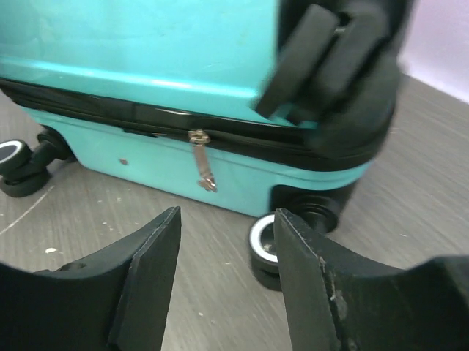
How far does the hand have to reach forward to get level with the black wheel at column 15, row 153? 6 in
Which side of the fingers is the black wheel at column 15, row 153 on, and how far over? 9 in to the left
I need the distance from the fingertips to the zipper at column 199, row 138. 4 in
